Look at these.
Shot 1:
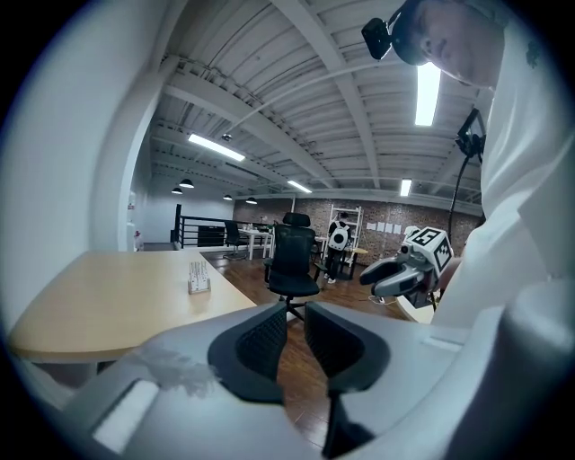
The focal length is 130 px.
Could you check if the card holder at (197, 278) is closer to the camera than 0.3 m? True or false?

false

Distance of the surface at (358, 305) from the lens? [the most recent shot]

roughly 1.84 m

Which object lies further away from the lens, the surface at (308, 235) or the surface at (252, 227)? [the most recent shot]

the surface at (252, 227)

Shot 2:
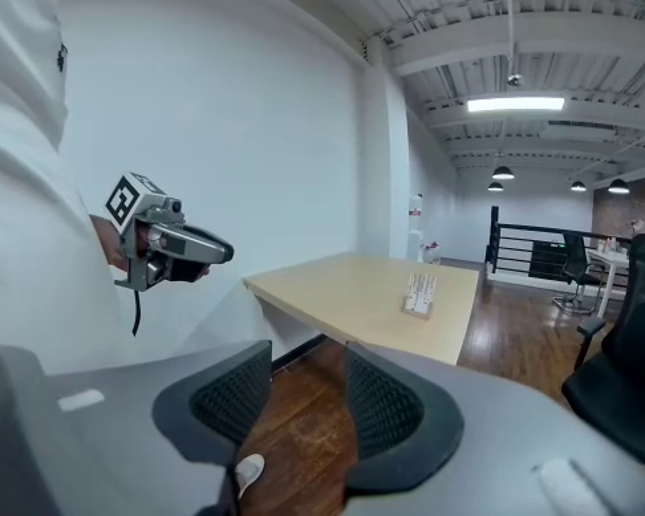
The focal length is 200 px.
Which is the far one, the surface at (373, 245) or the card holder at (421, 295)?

the surface at (373, 245)

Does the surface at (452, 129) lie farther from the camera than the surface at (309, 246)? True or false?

true

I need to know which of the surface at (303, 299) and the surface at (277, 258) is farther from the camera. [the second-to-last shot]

the surface at (303, 299)

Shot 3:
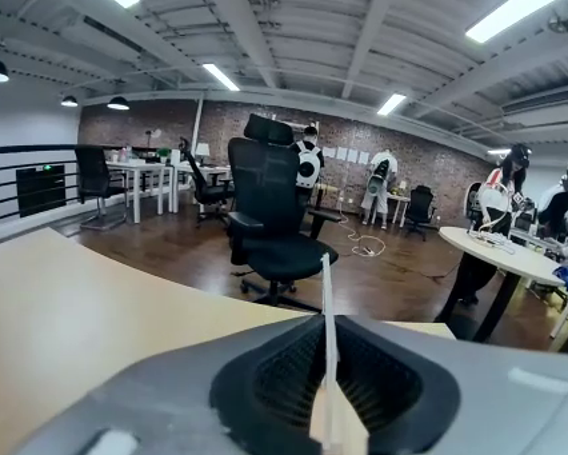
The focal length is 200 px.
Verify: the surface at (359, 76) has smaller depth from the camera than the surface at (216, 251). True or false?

false

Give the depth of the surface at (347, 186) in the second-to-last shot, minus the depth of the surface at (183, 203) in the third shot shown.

-1.90 m

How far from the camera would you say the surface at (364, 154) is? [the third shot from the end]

roughly 2.47 m

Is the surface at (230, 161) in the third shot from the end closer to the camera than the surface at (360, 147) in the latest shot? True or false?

true

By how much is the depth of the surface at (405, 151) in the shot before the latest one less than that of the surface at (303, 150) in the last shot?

0.42 m

